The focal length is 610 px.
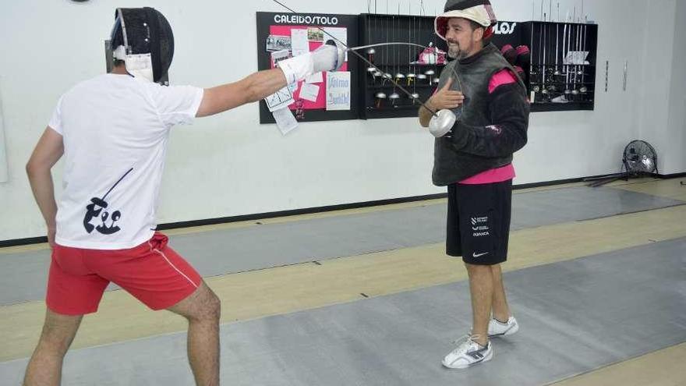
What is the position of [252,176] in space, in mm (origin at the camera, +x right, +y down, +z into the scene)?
(-753, -136, 5078)

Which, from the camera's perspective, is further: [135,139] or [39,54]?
[39,54]

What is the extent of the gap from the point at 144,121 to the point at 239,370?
1.21 metres

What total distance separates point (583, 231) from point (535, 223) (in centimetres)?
39

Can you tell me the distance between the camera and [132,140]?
5.56 feet

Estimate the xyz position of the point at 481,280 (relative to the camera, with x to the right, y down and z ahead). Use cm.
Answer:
(56, 35, 248)

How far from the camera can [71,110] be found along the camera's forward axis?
5.55 ft

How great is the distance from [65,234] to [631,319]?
101 inches

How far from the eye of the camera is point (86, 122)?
168 centimetres

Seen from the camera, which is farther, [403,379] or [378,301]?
[378,301]

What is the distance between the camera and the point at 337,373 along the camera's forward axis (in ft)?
8.03

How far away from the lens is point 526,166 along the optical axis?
6383 millimetres

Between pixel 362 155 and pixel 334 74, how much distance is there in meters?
0.77

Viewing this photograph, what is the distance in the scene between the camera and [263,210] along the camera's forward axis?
17.0 ft

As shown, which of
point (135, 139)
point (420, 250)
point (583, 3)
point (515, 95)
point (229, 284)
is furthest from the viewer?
point (583, 3)

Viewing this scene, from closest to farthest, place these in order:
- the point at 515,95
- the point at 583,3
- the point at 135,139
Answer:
the point at 135,139 < the point at 515,95 < the point at 583,3

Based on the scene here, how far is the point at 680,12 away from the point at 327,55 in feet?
19.7

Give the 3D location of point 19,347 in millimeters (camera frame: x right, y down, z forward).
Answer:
(-1441, 687, 2727)

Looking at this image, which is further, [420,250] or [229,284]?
[420,250]

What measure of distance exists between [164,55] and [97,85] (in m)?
0.24

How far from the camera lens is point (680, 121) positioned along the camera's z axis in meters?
6.87

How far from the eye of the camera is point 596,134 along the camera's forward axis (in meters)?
6.81

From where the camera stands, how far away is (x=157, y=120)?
5.64 ft
